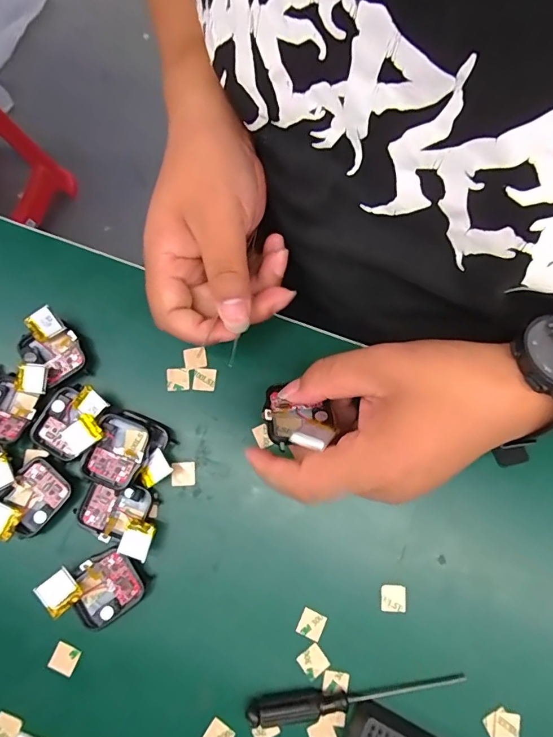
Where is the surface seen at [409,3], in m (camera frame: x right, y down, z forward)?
(0.051, -0.138, 0.166)

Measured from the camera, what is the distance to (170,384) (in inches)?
12.11

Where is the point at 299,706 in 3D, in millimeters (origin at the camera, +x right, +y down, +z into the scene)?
(14, 197, 257)

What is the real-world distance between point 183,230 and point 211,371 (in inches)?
3.97

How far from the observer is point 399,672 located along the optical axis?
272 mm

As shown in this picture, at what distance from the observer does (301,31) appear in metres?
0.204

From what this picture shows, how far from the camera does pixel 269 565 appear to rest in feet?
0.938

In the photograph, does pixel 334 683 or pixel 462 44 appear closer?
pixel 462 44

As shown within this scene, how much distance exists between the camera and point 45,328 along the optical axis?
299 millimetres

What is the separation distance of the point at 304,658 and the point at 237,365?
19.1 centimetres

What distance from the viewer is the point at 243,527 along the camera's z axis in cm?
29.0

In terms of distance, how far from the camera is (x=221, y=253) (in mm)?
246

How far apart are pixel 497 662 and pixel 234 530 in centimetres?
18.4

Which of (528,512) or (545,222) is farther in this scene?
(528,512)

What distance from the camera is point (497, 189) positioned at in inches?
7.51

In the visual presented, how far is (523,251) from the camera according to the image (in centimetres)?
20.0

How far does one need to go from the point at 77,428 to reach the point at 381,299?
21.6 cm

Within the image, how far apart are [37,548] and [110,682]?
0.303 ft

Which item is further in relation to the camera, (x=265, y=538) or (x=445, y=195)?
(x=265, y=538)

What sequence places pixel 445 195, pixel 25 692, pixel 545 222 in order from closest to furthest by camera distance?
pixel 545 222 < pixel 445 195 < pixel 25 692

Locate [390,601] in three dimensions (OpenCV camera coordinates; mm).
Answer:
(73, 149, 280)

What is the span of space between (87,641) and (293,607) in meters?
0.129

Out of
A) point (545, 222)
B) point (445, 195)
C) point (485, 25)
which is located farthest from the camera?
point (445, 195)
